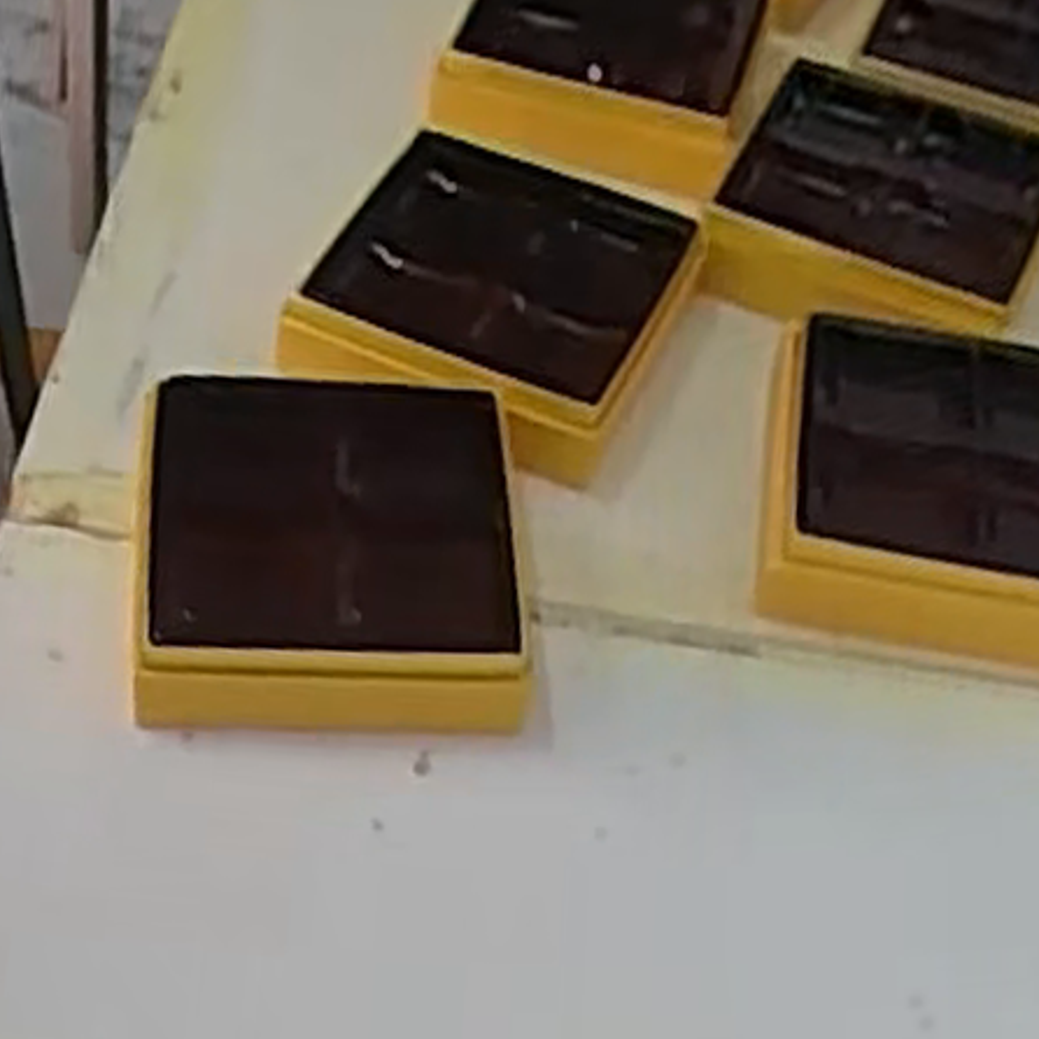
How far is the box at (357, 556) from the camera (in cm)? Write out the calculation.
Edge pixels: (134, 553), (519, 553)
Actual size ≈ 10.0 cm
Size in pixels = 519 − 134 = 385 px
Focal length ≈ 1820 px
Distance = focal length × actual size ÷ size in pixels = 1820 × 10.0 ÷ 385 = 47.3 cm
